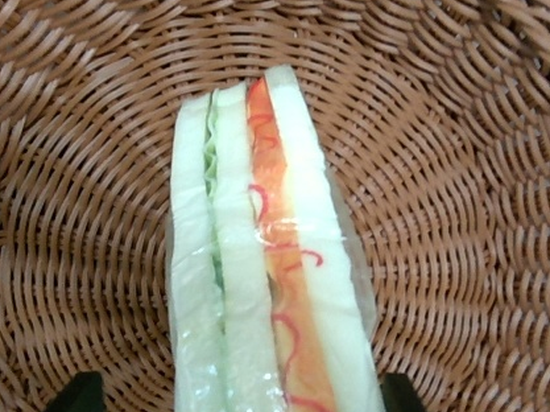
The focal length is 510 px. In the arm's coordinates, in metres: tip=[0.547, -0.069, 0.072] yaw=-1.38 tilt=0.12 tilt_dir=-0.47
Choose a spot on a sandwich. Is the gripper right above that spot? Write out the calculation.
Sandwich: pixel (268, 334)
Going straight down, the gripper lands at: (246, 386)
Gap right in the picture ≈ 0.005 m
Gap up in the picture ≈ 0.027 m
Picture right, in the arm's axes = (cos(yaw), sin(yaw)) = (cos(-1.38), sin(-1.38)) = (0.190, -0.982)
Picture up, in the arm's axes = (-sin(yaw), cos(yaw)) = (0.982, 0.190)
Move = gap right × picture right + gap up × picture up = 0.005 × (0.190, -0.982) + 0.027 × (0.982, 0.190) = (0.027, 0.000) m
New position = tip + move = (0.547, -0.069) + (0.027, 0.000) = (0.574, -0.069) m
Distance to move = √(0.027² + 0.000²) = 0.027 m
Lined up (within 0.02 m)? 0.027 ≥ 0.02, so no
